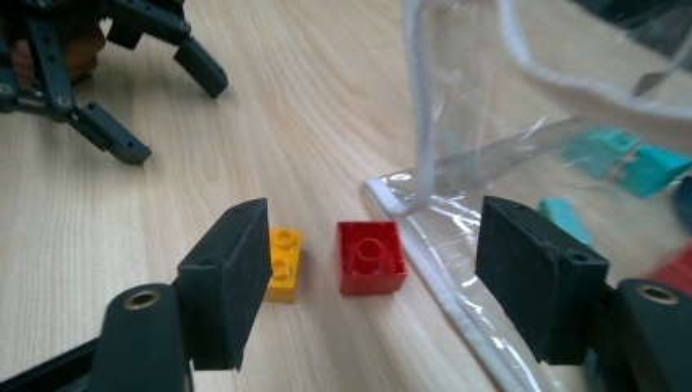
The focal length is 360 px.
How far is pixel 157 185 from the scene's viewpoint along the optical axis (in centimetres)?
21.5

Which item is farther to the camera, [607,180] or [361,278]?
[607,180]

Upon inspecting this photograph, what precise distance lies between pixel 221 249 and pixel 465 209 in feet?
0.595

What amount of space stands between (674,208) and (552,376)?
16.1 cm

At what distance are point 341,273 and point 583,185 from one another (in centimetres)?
19.1

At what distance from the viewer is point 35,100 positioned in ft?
0.597

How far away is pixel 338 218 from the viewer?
0.695 ft

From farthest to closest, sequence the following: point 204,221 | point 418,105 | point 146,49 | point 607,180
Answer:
point 146,49
point 607,180
point 204,221
point 418,105

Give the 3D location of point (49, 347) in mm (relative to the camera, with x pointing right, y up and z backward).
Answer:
(-130, -67, -155)

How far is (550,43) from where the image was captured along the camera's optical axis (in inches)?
14.68

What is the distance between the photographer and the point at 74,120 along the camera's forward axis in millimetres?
193

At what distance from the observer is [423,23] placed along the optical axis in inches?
5.36

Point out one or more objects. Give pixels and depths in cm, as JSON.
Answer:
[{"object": "red brick", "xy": [371, 255], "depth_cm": 18.0}, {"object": "bag", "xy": [508, 164], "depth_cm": 25.2}, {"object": "yellow brick", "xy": [286, 267], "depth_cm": 16.5}]

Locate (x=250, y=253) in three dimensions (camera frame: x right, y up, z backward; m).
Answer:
(-0.022, -0.013, -0.081)

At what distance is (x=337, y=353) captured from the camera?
0.539 feet

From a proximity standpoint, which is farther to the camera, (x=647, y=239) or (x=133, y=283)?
(x=647, y=239)

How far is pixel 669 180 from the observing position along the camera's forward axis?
23.9cm

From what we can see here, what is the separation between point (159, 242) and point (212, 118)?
0.343 ft
